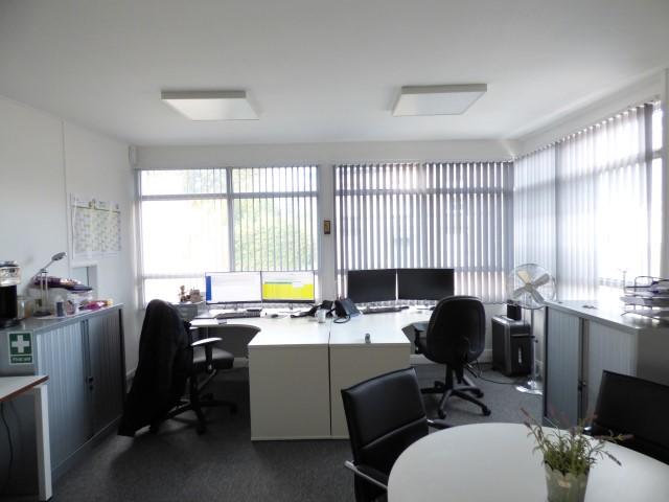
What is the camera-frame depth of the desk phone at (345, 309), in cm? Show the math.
Edge pixels: (334, 310), (359, 310)
True size across the line of sight ~ 25.0 cm
Apparent size = 359 - 334 = 25 px
Focal length ~ 390 px
Distance from the camera = focal length * true size / apparent size = 390 * 25.0 / 25 = 390.0 cm
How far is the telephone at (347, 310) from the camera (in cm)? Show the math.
Edge pixels: (334, 312), (360, 312)
True size across the line of sight ~ 26.1 cm
Apparent size = 360 - 334 = 26 px
Distance from the camera = focal length * true size / apparent size = 390 * 26.1 / 26 = 391.5 cm
